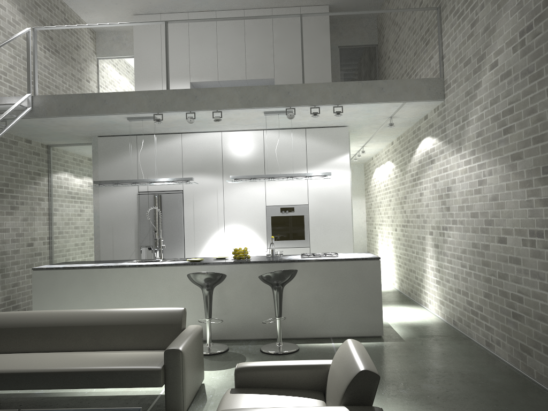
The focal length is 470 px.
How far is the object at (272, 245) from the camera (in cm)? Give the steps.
Opposite edges: (272, 235), (272, 257)
Actual size ≈ 29.4 cm
Apparent size = 257 - 235 = 22 px
Depth = focal length * actual size / apparent size = 470 * 29.4 / 22 = 628.1 cm
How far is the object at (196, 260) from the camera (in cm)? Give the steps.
Opposite edges: (186, 260), (203, 259)
Actual size ≈ 21.7 cm
Apparent size = sqrt((203 - 186)^2 + (260 - 259)^2) = 17 px
Depth = focal length * actual size / apparent size = 470 * 21.7 / 17 = 599.9 cm
